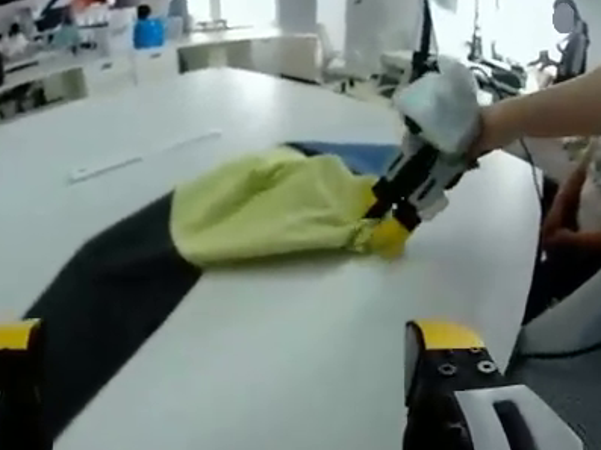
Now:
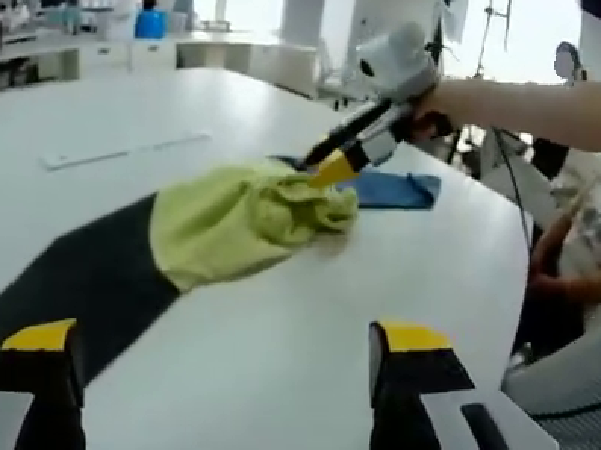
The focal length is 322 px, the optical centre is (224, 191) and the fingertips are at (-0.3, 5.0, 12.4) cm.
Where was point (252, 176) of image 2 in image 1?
[266, 164]
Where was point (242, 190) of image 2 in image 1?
[259, 178]
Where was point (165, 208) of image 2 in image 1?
[184, 203]
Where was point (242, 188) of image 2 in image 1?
[259, 177]
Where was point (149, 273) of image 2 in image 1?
[174, 265]
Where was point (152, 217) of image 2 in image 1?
[171, 213]
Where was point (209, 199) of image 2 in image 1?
[227, 190]
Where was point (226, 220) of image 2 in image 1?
[246, 208]
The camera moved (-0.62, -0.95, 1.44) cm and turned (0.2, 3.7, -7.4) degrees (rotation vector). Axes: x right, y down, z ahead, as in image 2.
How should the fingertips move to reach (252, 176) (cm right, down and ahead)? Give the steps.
In image 1: (266, 164)
Lens distortion: small
With the camera's turn undone = (266, 164) rotated by (-0.2, -3.7, 7.4) degrees = (248, 170)
Disparity in y = 170 - 176 = -6 px, too small to triangulate
Depth ~ 37.9 cm
Right of the camera = (x - centre x) * depth / focal length = (252 - 224) * 37.9 / 322 = 3.3 cm
Down from the camera = (y - centre y) * depth / focal length = (176 - 191) * 37.9 / 322 = -1.8 cm
Offset = (right, down, depth) - fingertips = (3.3, -1.8, 37.9) - (-0.3, 5.0, 12.4) = (3.6, -6.8, 25.5) cm
Is that point where the fingertips would close? no
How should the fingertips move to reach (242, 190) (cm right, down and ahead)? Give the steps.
In image 1: (259, 178)
Lens distortion: small
With the camera's turn undone = (259, 178) rotated by (-0.2, -3.7, 7.4) degrees = (239, 182)
Disparity in y = 182 - 190 = -8 px, too small to triangulate
Depth ~ 36.4 cm
Right of the camera = (x - centre x) * depth / focal length = (242 - 224) * 36.4 / 322 = 2.0 cm
Down from the camera = (y - centre y) * depth / focal length = (190 - 191) * 36.4 / 322 = -0.1 cm
Offset = (right, down, depth) - fingertips = (2.0, -0.1, 36.4) - (-0.3, 5.0, 12.4) = (2.3, -5.1, 24.0) cm
Is that point where the fingertips would close? no
